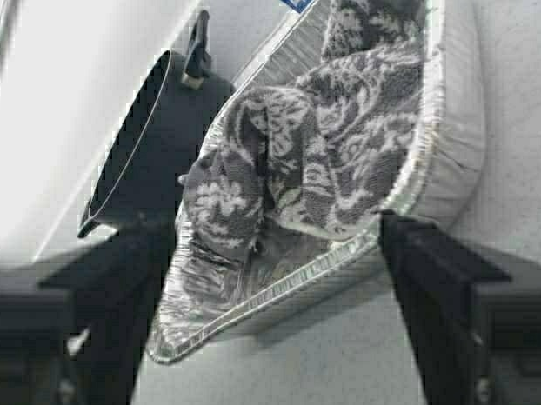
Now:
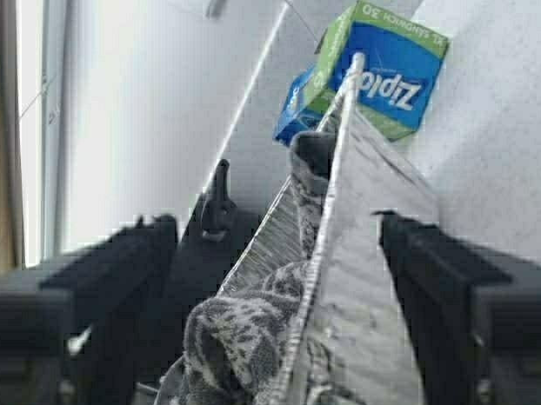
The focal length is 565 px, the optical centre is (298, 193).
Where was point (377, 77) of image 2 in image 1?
out of view
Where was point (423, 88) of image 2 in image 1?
out of view
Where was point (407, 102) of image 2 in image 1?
out of view
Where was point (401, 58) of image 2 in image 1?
out of view
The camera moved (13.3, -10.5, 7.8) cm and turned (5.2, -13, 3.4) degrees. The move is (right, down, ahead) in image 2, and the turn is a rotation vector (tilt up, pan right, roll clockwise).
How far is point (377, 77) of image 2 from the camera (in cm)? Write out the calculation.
Match in image 1: out of view, so can't triangulate
Estimated depth ≈ 36.9 cm
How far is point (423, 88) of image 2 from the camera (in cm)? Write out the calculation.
Match in image 1: out of view, so can't triangulate
Estimated depth ≈ 38.6 cm
